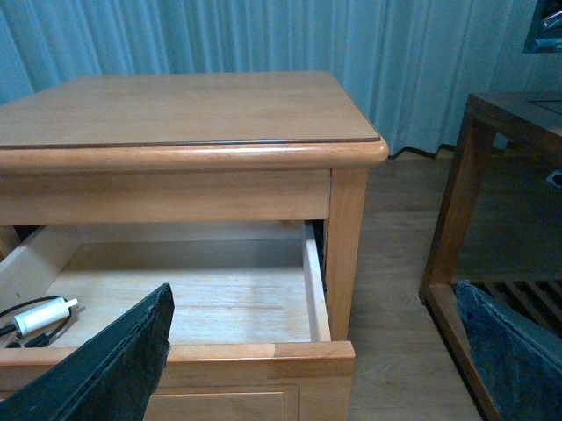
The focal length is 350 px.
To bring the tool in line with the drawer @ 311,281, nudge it right.
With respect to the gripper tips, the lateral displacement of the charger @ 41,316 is 10.4 in left.
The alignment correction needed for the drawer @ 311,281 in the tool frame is 0.9 in right and 6.7 in down.
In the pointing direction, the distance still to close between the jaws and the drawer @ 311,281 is 7.9 in.
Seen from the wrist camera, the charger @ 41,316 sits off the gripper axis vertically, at 8.2 in down.
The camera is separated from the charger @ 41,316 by 14.5 in.
